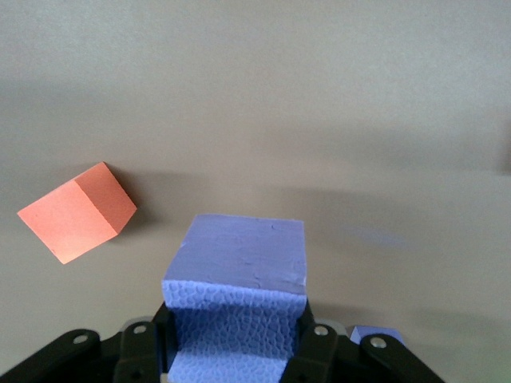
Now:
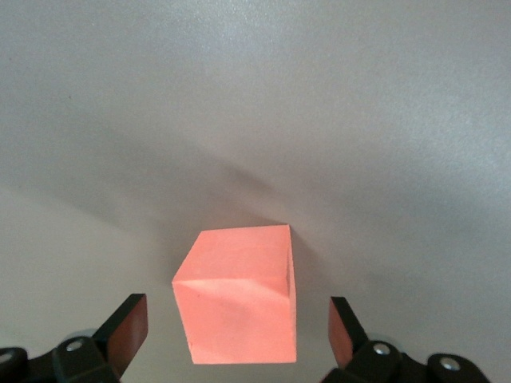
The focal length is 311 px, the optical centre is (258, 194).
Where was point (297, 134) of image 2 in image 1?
[69, 100]
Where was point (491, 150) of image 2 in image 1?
[182, 61]
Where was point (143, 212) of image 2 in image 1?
[10, 192]
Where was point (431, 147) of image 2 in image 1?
[148, 74]
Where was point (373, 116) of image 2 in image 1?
[104, 70]
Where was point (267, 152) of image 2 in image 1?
[60, 119]
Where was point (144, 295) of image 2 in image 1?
on the gripper
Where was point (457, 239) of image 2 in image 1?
[203, 125]
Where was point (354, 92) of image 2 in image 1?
[84, 61]
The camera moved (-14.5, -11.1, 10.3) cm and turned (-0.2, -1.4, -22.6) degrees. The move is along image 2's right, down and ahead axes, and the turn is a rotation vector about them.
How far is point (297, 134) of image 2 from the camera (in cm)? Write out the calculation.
In image 1: (69, 100)
Lens distortion: small
Corrected for the turn = (69, 100) rotated by (0.2, 1.4, 22.6) degrees = (129, 37)
Shift in x = 129 - 297 = -168 px
Pixels from centre = 129 - 258 = -129 px
Depth = (focal length * move right - pixels from centre * move ahead) / shift = (311 * (-14.5) - (-129) * 10.3) / (-168) = (-4509.5 - (-1328.7)) / (-168) = -3180.8 / (-168) = 18.9 cm
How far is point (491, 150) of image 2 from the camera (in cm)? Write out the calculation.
In image 1: (182, 61)
Lens distortion: small
Corrected for the turn = (182, 61) rotated by (0.2, 1.4, 22.6) degrees = (247, 43)
Shift in x = 247 - 491 = -244 px
Pixels from centre = 247 - 258 = -11 px
Depth = (focal length * move right - pixels from centre * move ahead) / shift = (311 * (-14.5) - (-11) * 10.3) / (-244) = (-4509.5 - (-113.3)) / (-244) = -4396.2 / (-244) = 18.0 cm
